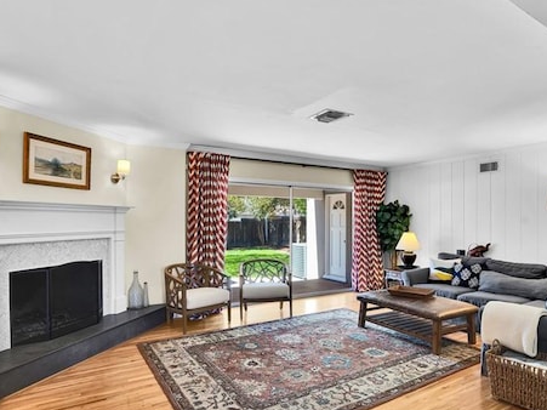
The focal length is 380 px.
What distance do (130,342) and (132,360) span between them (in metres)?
0.57

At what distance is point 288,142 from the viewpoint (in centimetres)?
506

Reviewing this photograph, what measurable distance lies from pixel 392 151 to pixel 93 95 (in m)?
3.93

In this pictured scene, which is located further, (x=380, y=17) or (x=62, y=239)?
(x=62, y=239)

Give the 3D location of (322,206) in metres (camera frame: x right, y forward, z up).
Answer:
(0.99, 7.50, -0.04)

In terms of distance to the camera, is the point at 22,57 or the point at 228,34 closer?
the point at 228,34

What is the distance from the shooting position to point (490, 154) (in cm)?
542

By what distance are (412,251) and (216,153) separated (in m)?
3.83

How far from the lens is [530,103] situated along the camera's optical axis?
3.20 meters

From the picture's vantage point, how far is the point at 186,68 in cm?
272

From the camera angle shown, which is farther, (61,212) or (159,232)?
(159,232)

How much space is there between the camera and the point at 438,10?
1.82 meters

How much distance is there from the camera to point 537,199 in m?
4.84

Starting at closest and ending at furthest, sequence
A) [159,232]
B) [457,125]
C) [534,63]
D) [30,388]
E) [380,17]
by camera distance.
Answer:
1. [380,17]
2. [534,63]
3. [30,388]
4. [457,125]
5. [159,232]

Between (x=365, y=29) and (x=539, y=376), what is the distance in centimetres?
247

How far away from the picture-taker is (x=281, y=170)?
6284 millimetres

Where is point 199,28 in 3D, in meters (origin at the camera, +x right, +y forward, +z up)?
(-0.39, 2.15, 0.96)

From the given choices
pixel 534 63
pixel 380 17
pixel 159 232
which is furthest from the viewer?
pixel 159 232

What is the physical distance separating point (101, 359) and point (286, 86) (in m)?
3.05

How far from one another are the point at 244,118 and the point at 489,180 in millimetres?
3890

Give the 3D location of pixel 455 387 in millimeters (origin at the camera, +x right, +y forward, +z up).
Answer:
(1454, 2852, -1459)

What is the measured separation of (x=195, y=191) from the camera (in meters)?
5.36

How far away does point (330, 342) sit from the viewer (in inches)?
157
